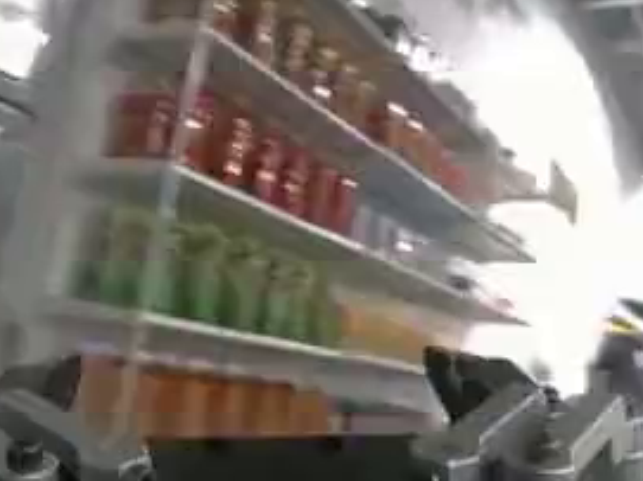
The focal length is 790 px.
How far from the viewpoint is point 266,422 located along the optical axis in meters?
2.090

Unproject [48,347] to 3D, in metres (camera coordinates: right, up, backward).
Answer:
(-0.596, -0.233, -1.674)

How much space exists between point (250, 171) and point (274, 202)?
120 millimetres

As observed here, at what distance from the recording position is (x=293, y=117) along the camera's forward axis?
6.891 feet

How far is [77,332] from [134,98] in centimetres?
55.0

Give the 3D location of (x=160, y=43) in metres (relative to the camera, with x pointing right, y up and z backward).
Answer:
(-0.363, 0.441, -1.709)

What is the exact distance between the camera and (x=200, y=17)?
5.625 feet

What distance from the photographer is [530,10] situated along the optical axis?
4703 millimetres

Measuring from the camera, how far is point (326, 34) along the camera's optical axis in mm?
2282

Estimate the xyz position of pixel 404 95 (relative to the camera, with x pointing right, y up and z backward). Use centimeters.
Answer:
(28.2, 50.8, -278.1)

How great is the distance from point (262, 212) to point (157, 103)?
383mm

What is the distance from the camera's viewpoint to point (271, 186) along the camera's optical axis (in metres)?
2.065

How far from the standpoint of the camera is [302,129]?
2200 mm

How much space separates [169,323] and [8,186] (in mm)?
1022

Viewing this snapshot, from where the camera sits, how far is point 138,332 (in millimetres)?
1546

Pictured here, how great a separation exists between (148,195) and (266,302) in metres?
0.495

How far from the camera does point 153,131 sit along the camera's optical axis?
172.1 cm
